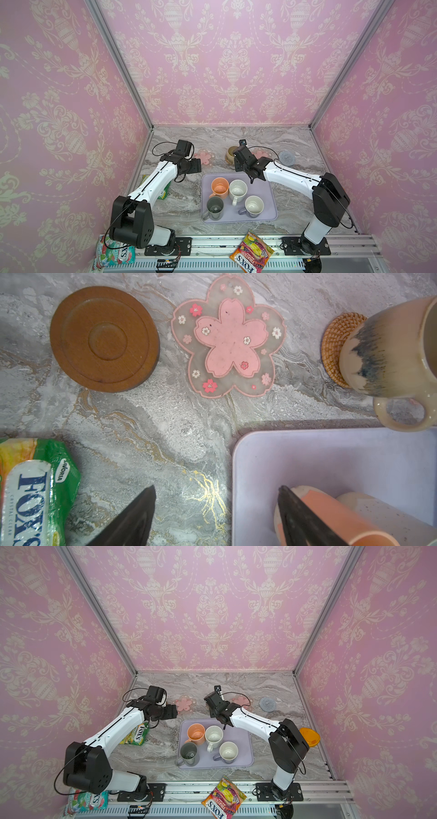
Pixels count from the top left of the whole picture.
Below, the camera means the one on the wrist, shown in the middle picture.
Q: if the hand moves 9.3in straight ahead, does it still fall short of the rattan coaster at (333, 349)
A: no
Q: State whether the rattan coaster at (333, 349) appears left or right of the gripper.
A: Right for the rattan coaster at (333, 349).
